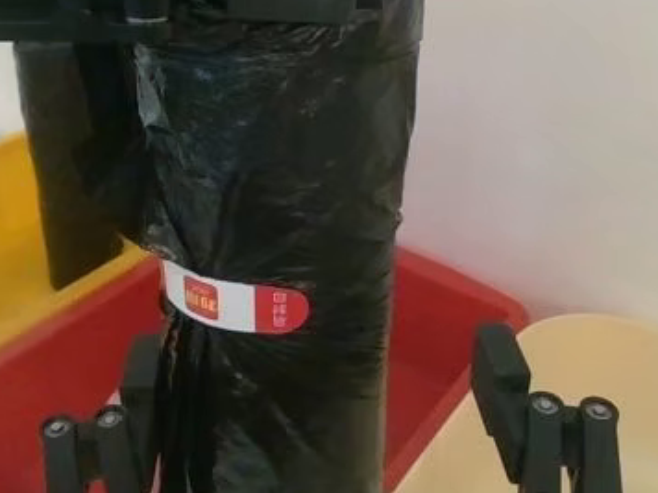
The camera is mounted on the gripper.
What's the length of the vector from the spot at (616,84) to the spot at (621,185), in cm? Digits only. 5.1
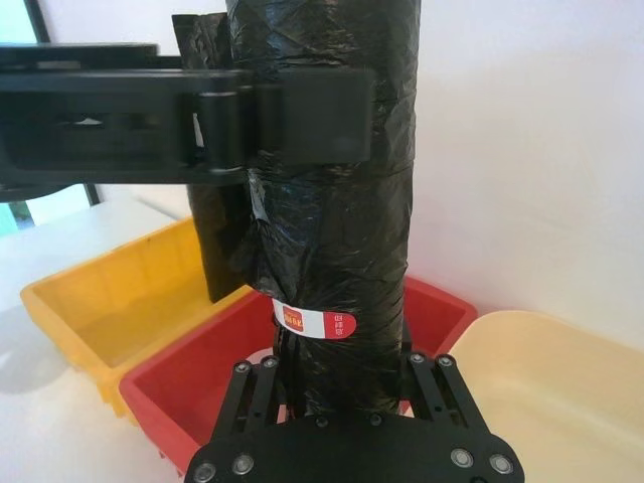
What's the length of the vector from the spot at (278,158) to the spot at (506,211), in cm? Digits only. 29.6
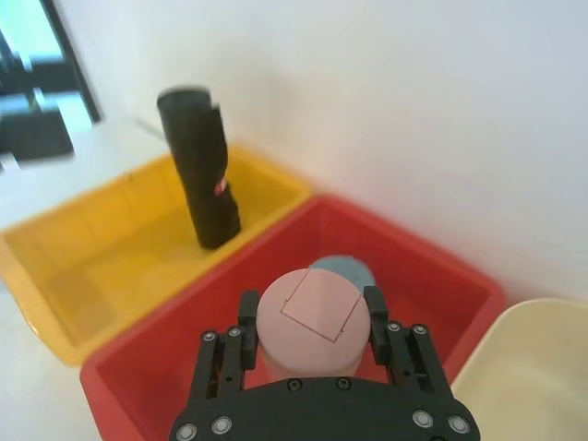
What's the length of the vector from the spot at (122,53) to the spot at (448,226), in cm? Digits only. 50.1
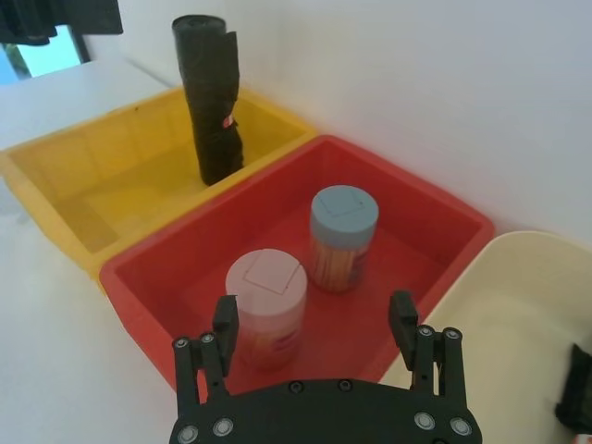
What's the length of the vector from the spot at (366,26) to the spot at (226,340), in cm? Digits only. 29.3
